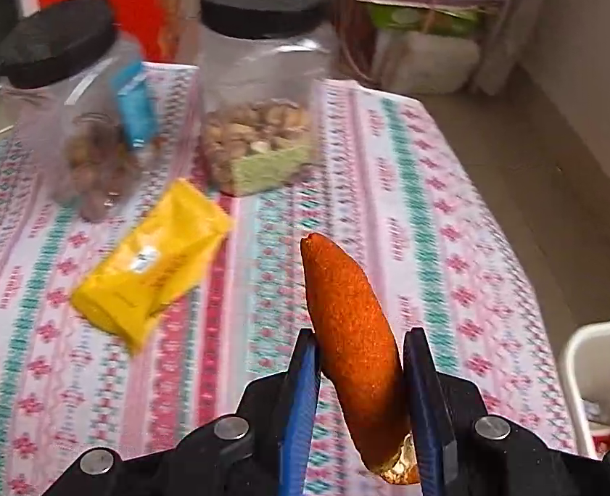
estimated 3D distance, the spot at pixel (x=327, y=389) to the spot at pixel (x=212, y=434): 21.0 centimeters.
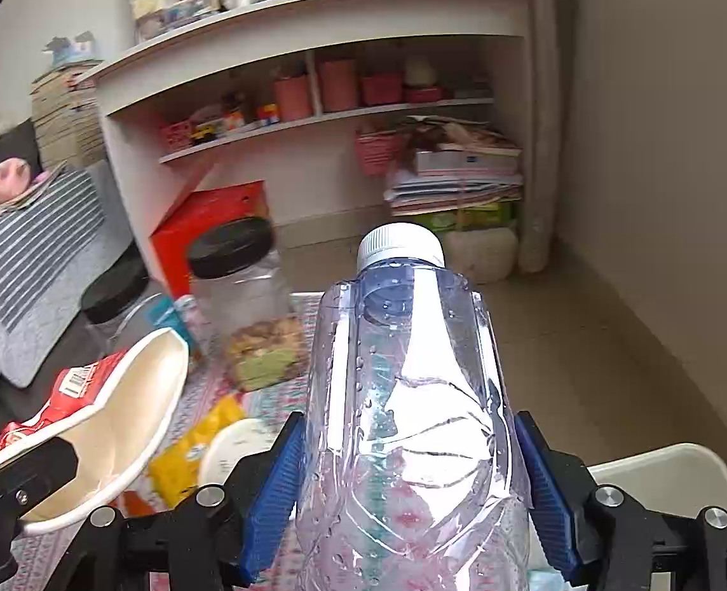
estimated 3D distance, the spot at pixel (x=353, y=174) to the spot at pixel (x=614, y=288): 85.5 centimeters.
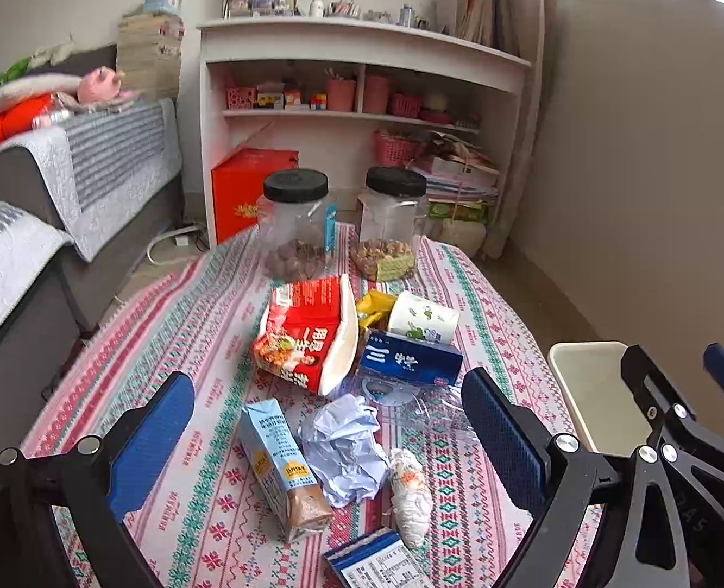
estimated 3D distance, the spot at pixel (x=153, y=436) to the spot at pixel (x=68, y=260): 71.7 centimeters.
